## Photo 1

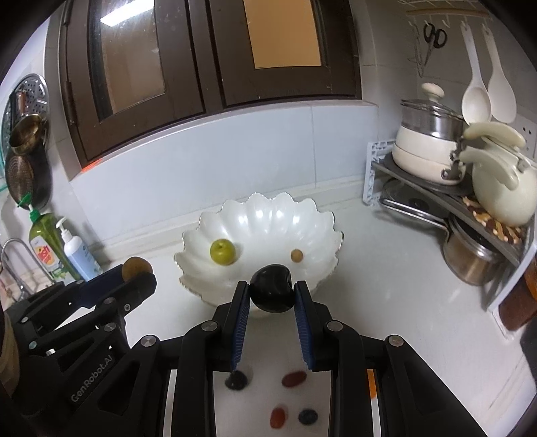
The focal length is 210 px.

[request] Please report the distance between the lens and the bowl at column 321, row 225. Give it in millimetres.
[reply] Approximately 372 mm.
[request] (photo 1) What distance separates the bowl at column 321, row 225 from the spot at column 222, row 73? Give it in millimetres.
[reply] Best guess: 386 mm.
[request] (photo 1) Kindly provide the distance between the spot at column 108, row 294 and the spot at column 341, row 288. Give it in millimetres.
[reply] About 316 mm.
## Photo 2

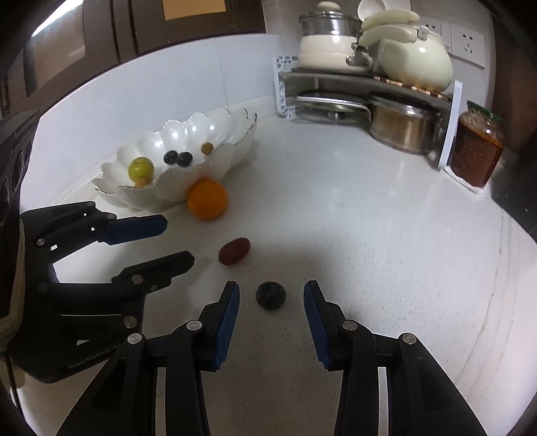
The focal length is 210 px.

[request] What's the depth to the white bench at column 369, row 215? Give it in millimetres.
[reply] Maybe 212 mm.
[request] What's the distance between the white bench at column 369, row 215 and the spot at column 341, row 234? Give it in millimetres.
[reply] Around 48 mm, point to point.
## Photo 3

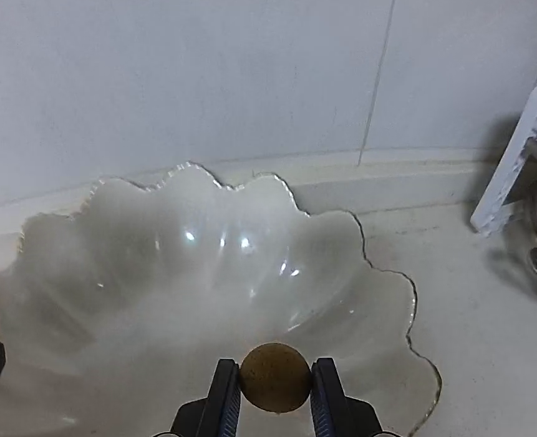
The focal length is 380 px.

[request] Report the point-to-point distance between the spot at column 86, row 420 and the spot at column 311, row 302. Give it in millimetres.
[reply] My estimate is 172 mm.
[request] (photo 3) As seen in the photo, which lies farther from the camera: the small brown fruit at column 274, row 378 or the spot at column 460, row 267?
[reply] I think the spot at column 460, row 267.
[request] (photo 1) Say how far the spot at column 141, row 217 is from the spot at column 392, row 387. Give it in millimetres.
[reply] Around 523 mm, point to point.
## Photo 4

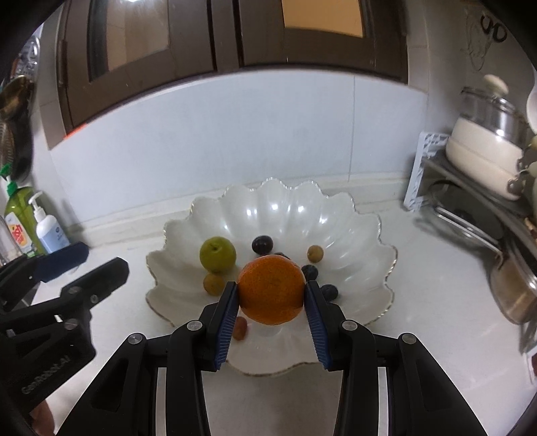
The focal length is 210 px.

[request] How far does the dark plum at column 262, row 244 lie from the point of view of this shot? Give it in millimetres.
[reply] Approximately 280 mm.
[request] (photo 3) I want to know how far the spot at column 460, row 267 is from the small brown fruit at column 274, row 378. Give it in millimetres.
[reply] About 279 mm.
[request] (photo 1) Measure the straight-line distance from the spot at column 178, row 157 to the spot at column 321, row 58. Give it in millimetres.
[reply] roughly 419 mm
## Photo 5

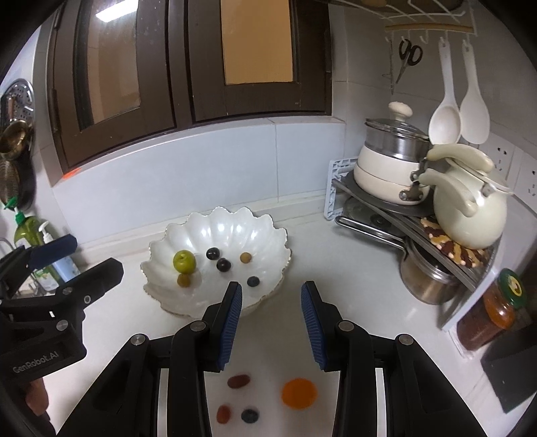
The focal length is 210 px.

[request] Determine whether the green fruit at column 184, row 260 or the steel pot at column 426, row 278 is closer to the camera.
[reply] The steel pot.
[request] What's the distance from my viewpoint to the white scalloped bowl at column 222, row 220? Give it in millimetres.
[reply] Estimated at 469 mm.
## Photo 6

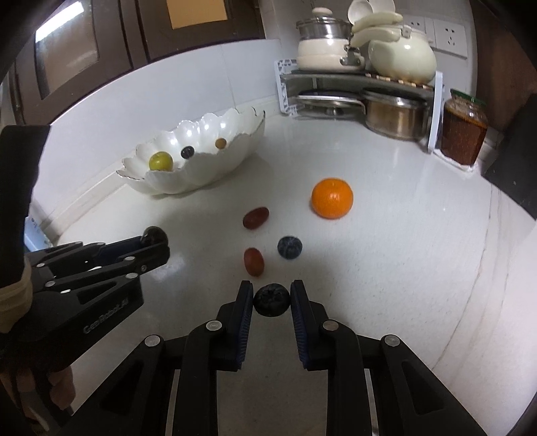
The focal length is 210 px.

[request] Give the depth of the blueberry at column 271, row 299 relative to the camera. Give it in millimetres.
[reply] Its depth is about 110 mm.
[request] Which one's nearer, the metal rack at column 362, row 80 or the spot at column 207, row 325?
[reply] The spot at column 207, row 325 is the nearer one.
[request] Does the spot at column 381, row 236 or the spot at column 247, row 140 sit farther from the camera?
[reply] The spot at column 247, row 140 is the more distant one.
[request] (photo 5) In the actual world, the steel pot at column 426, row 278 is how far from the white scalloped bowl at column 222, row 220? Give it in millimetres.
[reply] Around 444 mm.
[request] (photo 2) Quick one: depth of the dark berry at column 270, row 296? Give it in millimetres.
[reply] Somewhere near 148 mm.
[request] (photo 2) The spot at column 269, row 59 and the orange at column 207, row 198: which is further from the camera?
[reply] The farther one is the spot at column 269, row 59.
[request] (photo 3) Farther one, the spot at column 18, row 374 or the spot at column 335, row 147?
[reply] The spot at column 335, row 147 sits farther back.
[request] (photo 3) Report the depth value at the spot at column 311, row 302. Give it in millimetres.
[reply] Somewhere near 256 mm.
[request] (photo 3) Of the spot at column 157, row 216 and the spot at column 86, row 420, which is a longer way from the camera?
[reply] The spot at column 157, row 216 is further.
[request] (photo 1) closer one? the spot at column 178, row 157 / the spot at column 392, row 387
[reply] That would be the spot at column 392, row 387.
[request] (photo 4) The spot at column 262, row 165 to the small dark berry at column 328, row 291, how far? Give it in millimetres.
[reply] Somewhere around 222 mm.
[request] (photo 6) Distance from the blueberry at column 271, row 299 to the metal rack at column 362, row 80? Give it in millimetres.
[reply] roughly 424 mm
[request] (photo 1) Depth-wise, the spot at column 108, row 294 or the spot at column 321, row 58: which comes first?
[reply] Looks like the spot at column 108, row 294.
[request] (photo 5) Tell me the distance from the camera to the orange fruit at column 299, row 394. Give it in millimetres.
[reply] Around 196 mm.
